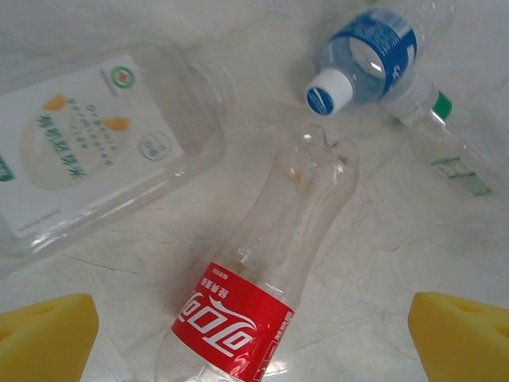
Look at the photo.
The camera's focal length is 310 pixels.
### With pixel x increasing to the right, is the flat white-label bottle near column 83, row 155's x-coordinate minus the image centre's x positive or negative?
negative

### Knock the blue-label bottle near column 372, row 49 into the flat white-label bottle near column 83, row 155: which way does the flat white-label bottle near column 83, row 155 go on camera, left or right?
left

### Which way in the image would the red-label bottle near column 253, row 296 need to slide to cover the blue-label bottle near column 372, row 49, right or left?
right

### If the gripper ignored the item closer to the image's bottom edge, which of the flat white-label bottle near column 83, row 155 or the blue-label bottle near column 372, row 49 would it pick?
the blue-label bottle

